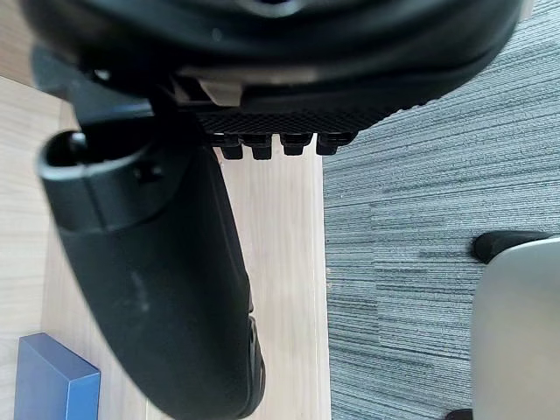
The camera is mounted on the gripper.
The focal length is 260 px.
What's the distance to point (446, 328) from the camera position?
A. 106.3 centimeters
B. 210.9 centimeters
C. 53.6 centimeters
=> C
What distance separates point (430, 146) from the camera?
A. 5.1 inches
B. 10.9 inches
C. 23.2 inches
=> C
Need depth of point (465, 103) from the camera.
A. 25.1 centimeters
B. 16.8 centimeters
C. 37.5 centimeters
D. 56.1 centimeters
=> D
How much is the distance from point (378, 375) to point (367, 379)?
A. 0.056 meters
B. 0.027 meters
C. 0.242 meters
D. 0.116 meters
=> B
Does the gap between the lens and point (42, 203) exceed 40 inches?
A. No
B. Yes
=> A
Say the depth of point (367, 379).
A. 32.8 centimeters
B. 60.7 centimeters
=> B
